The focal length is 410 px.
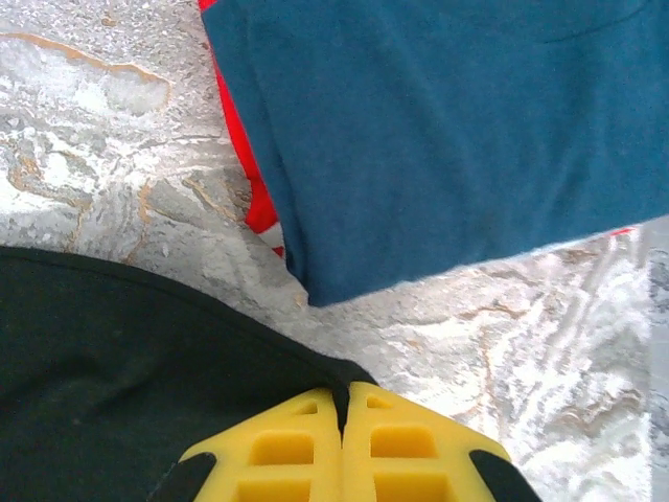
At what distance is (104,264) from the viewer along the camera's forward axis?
5.02 inches

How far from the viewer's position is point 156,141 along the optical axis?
150 millimetres

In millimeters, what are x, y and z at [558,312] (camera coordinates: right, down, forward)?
(127, 35, 231)

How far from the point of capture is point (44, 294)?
123 millimetres

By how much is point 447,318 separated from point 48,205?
0.17 m

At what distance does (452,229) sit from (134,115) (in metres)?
0.12

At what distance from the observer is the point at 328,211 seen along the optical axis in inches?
4.93

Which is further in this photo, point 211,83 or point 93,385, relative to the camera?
point 211,83

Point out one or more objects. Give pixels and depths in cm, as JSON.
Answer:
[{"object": "black hem", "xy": [157, 366], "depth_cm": 12.8}]

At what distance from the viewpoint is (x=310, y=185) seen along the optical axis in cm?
12.3

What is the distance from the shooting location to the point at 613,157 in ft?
0.54

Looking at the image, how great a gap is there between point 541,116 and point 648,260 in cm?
17.7

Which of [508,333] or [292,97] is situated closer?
[292,97]

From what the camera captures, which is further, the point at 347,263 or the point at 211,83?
the point at 211,83

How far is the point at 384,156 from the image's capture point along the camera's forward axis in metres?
0.13

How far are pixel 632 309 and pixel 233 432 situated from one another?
0.908 ft

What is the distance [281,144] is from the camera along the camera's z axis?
0.12 metres

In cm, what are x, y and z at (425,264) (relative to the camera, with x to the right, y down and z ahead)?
(3.1, 0.4, 14.1)
